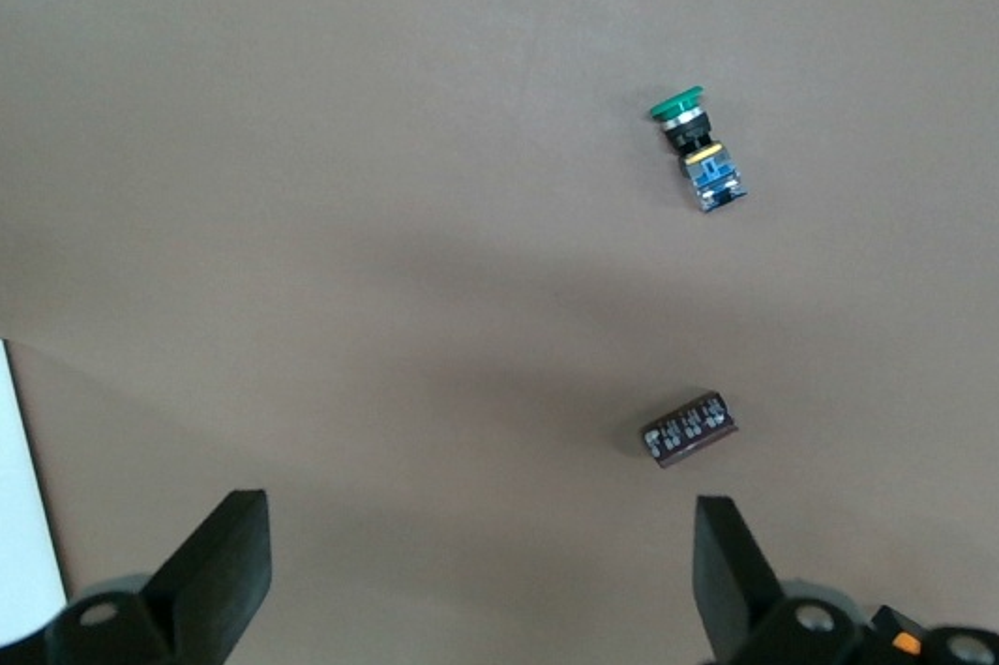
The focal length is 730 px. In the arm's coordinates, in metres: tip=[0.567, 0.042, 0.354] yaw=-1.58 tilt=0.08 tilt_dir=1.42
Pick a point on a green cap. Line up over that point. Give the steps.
Green cap: pixel (685, 102)
Spot straight below the gripper: (556, 281)
Offset right in the picture ≈ 0.086 m
Offset up in the picture ≈ 0.121 m
Picture right, in the arm's axes = (cos(yaw), sin(yaw)) = (cos(-1.58), sin(-1.58)) = (-0.009, -1.000)
Picture up, in the arm's axes = (-sin(yaw), cos(yaw)) = (1.000, -0.009)
Move = offset right × picture right + offset up × picture up = 0.086 × (-0.009, -1.000) + 0.121 × (1.000, -0.009) = (0.120, -0.087) m
Target = tip + move = (0.567, 0.042) + (0.120, -0.087) = (0.687, -0.045) m
Length of the move = √(0.120² + (-0.087)²) = 0.148 m
Lined up already (within 0.02 m)? 0.148 ≥ 0.02, so no
